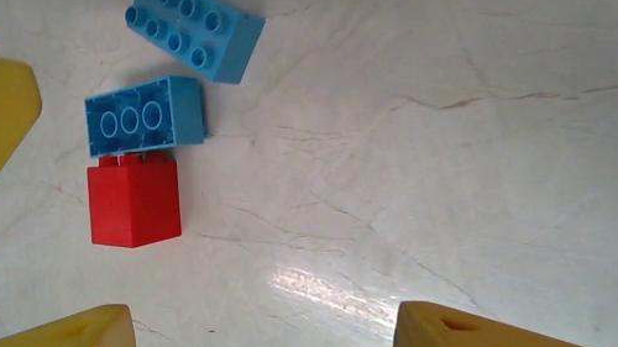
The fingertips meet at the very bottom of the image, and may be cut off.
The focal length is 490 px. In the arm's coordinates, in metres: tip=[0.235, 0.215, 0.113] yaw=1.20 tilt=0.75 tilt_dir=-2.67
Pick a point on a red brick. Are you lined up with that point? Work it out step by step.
Red brick: at (135, 201)
Going straight down, the gripper lands at: (421, 243)
Error right in the picture ~ -0.123 m
Error up in the picture ~ 0.013 m
Picture right, in the arm's axes = (cos(yaw), sin(yaw)) = (cos(1.20), sin(1.20)) = (0.362, 0.932)
Picture up, in the arm's axes = (-sin(yaw), cos(yaw)) = (-0.932, 0.362)
Move = error right * picture right + error up * picture up = -0.123 * (0.362, 0.932) + 0.013 * (-0.932, 0.362) = (-0.057, -0.110) m
Goal = tip + move = (0.235, 0.215) + (-0.057, -0.110) = (0.178, 0.105) m
Length of the move = sqrt((-0.057)**2 + (-0.110)**2) = 0.124 m
Lined up (within 0.02 m)? 0.124 >= 0.02, so no
